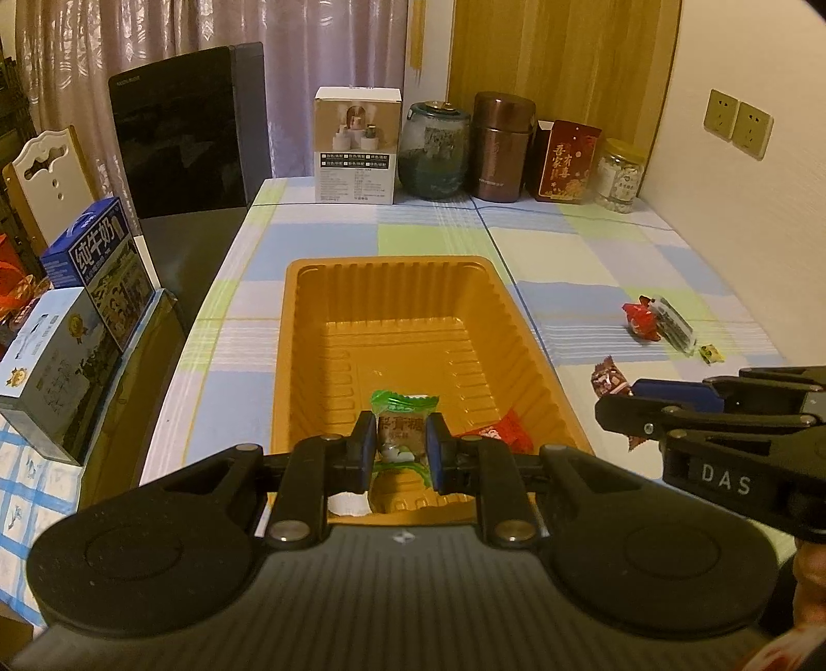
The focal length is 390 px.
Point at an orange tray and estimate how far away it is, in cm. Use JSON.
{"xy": [440, 327], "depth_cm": 41.4}
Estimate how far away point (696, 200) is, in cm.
59.0
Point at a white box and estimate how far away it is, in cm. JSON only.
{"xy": [356, 122], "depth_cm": 52.2}
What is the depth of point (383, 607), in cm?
4.3
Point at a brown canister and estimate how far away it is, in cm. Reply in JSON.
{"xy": [503, 117], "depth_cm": 56.7}
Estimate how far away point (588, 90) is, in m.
0.606
